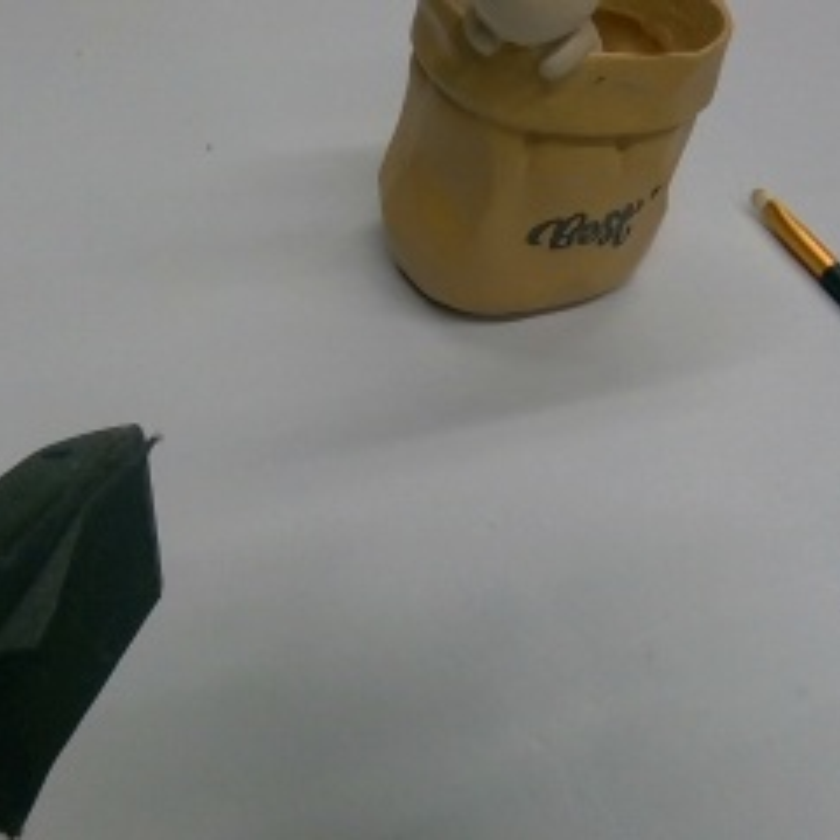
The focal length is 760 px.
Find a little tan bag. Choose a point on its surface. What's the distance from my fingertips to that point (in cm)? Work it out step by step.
Where the fingertips would meet: pixel (496, 472), depth ≈ 11.4 cm
Little tan bag: pixel (554, 148), depth ≈ 17.8 cm
Ahead = object depth - fingertip depth = 17.8 - 11.4 = 6.4 cm
Right of the fingertips ≈ 1.9 cm
Down from the fingertips ≈ -7.2 cm
Straight-line distance = √(ahead² + right² + down²) = √(6.4² + 1.9² + (-7.2)²) = 9.8 cm
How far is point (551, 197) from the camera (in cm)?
18.7
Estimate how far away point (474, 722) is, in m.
0.146
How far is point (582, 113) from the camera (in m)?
0.172
